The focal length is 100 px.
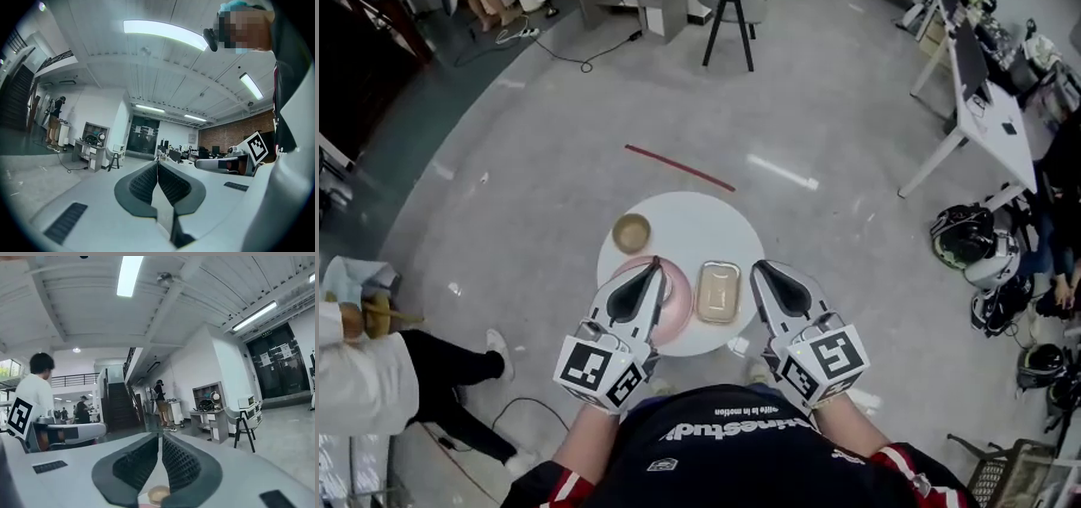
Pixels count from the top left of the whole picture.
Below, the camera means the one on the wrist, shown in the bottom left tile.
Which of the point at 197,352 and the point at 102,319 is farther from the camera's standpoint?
the point at 197,352

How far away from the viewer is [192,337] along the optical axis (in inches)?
119.11

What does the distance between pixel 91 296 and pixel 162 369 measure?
402.1 centimetres

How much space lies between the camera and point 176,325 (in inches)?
103.00

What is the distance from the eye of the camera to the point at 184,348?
3432 mm

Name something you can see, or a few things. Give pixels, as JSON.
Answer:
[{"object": "tan bowl", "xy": [158, 493]}]

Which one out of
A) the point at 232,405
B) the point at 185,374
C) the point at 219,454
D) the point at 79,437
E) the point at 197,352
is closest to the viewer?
the point at 219,454

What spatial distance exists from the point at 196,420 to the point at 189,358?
1.935 m

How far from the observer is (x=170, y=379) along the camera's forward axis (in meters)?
4.399

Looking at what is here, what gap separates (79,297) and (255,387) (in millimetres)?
5784

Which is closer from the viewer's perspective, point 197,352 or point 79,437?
point 79,437

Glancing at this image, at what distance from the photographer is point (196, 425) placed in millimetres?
2809

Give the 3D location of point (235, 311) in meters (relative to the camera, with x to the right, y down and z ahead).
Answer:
(2.133, -1.935, 2.112)

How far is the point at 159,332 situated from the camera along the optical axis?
2796 millimetres

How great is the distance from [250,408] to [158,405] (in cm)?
273.5

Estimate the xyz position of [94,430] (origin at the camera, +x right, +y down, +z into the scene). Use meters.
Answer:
(-0.122, 0.094, 0.176)

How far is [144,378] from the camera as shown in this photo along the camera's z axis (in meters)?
5.798

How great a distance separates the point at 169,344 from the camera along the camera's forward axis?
10.503ft
